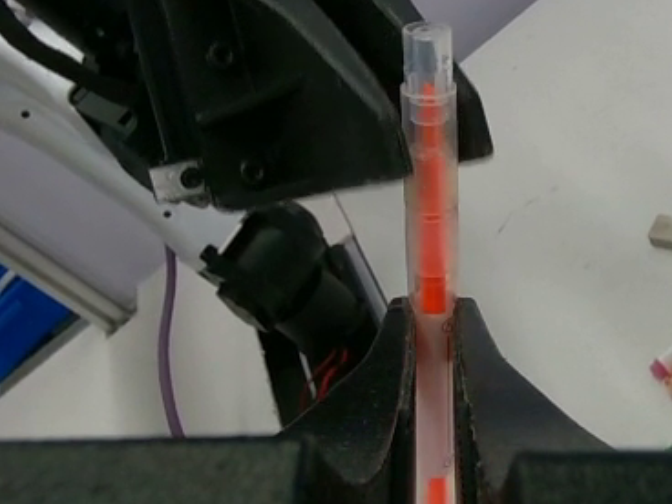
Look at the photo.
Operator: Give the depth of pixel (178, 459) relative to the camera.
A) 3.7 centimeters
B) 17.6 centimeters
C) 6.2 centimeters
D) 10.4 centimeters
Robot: A)
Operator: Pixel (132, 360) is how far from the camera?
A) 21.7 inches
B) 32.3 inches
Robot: B)
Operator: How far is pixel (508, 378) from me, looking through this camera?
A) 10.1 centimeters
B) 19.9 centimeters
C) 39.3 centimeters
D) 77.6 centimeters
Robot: A)
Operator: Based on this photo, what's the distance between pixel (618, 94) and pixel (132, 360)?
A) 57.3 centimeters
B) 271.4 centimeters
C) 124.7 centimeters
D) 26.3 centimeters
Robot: A)
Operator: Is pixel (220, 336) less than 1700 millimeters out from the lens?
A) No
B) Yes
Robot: B)
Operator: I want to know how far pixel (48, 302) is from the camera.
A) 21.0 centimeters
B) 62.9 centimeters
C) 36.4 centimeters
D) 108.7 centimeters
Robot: D)
